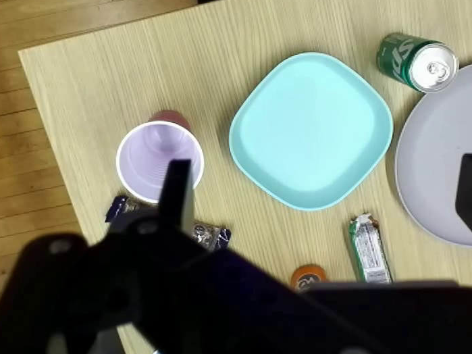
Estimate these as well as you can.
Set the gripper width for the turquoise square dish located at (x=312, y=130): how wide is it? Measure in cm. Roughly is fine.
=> 19 cm
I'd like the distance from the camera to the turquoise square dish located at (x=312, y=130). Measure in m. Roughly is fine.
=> 0.65 m
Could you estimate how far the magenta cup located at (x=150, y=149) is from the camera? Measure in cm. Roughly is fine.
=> 64 cm
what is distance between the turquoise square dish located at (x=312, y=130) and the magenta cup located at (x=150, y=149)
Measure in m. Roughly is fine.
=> 0.21 m
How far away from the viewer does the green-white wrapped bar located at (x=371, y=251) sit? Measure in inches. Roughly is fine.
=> 27 in
